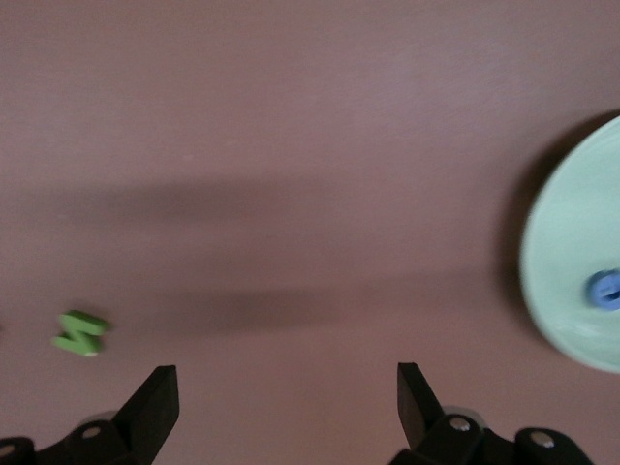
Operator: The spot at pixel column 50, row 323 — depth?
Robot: 29.2 cm
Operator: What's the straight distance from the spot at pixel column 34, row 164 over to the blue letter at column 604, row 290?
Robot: 42.8 cm
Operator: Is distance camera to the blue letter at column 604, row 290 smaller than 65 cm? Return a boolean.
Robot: true
